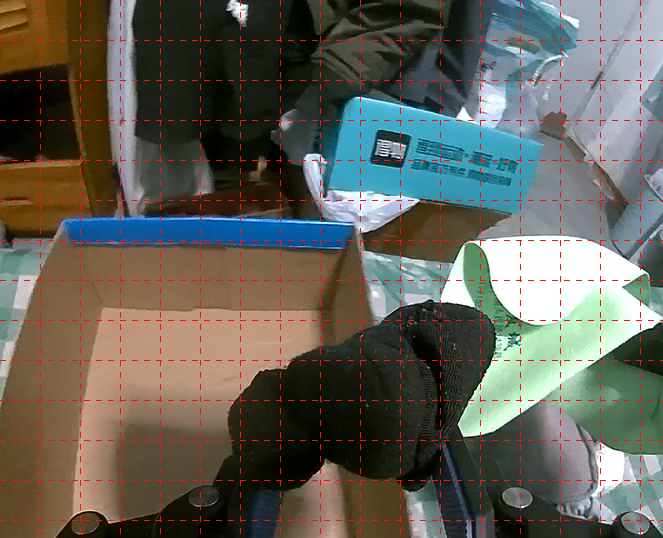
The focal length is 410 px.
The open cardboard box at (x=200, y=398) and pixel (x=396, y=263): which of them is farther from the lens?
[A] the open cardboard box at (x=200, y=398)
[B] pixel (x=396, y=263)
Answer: B
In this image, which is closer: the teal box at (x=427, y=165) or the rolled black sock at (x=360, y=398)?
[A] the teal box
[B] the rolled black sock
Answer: B
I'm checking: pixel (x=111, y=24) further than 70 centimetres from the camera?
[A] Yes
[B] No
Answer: B
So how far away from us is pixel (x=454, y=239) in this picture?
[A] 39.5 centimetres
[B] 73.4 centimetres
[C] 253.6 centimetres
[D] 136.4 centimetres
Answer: B
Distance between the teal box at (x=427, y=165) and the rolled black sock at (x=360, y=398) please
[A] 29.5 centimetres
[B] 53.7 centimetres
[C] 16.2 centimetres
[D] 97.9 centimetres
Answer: B
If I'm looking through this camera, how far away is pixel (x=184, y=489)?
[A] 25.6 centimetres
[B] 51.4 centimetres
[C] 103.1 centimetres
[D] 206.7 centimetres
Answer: A
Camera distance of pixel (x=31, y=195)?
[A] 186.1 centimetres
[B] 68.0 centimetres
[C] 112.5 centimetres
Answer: B
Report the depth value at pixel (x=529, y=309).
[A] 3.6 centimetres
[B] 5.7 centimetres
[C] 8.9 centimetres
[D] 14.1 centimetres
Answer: D
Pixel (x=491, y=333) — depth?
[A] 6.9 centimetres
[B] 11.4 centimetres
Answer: B
